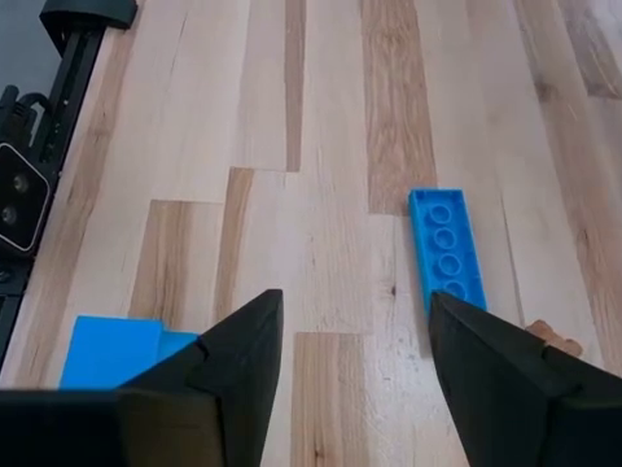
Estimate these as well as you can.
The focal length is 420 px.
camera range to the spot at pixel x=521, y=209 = 273 millimeters
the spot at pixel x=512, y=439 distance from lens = 68 millimeters
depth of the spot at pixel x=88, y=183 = 251 millimeters
